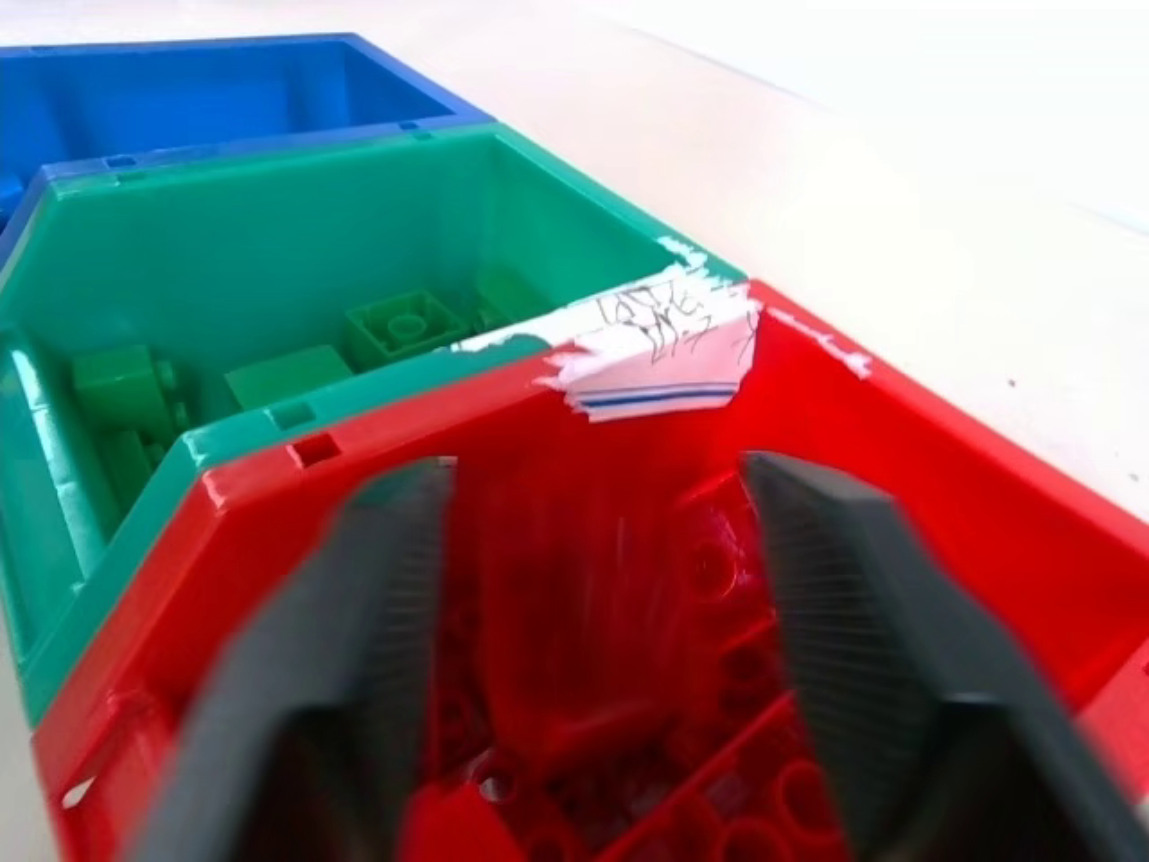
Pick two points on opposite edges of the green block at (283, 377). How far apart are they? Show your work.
Physical span: about 3.5 cm
Edge pixels: (232, 392), (342, 360)
Span in the image = sqrt((342 - 232)^2 + (392 - 360)^2) = 115 px
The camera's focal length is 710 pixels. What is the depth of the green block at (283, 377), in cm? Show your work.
Distance from the camera = focal length * physical span / span in the image = 710 * 3.5 / 115 = 21.6 cm
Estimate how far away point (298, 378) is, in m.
0.227
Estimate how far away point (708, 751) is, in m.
0.145
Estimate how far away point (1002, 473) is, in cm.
14.8
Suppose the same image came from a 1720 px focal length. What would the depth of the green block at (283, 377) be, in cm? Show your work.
Distance from the camera = focal length * physical span / span in the image = 1720 * 3.5 / 115 = 52.3 cm
